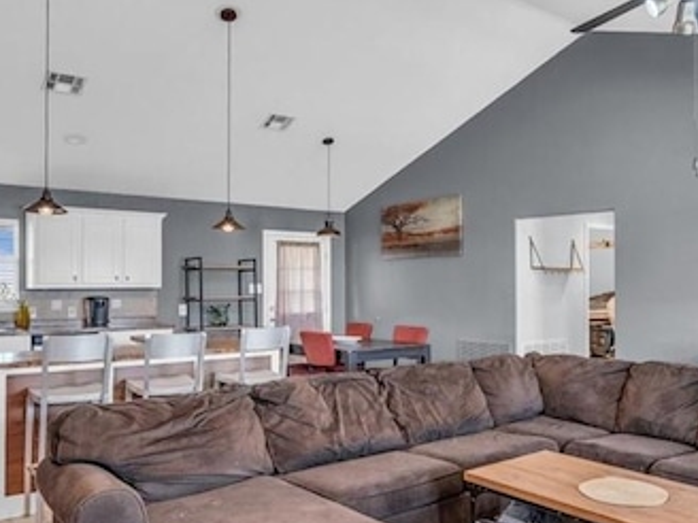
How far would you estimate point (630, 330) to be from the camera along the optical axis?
5585 millimetres

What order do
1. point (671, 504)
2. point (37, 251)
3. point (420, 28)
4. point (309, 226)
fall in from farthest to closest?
1. point (309, 226)
2. point (37, 251)
3. point (420, 28)
4. point (671, 504)

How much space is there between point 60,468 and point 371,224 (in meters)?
6.25

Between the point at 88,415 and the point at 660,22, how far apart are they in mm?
4779

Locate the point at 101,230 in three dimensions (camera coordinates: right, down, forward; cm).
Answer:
(-253, -32, 712)

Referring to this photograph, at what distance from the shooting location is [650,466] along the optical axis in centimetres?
313

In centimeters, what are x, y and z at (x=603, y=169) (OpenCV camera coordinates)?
(234, -85, 587)

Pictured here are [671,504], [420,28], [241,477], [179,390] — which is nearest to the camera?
[671,504]

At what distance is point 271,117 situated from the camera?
21.1 ft

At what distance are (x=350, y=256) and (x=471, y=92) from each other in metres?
3.13

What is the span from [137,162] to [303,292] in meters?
2.94

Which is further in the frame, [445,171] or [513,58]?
[445,171]

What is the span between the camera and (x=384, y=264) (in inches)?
333

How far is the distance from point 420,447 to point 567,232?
4.29m

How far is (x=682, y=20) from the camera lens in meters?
2.92

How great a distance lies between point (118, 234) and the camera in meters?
7.21

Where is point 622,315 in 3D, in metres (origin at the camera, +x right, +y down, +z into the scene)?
(2.42, 0.48, 5.64)

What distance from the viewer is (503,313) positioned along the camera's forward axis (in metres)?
6.89

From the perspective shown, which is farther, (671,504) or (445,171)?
(445,171)

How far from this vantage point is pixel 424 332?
679 cm

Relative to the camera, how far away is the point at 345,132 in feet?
23.0

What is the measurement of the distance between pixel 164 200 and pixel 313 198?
1.81m
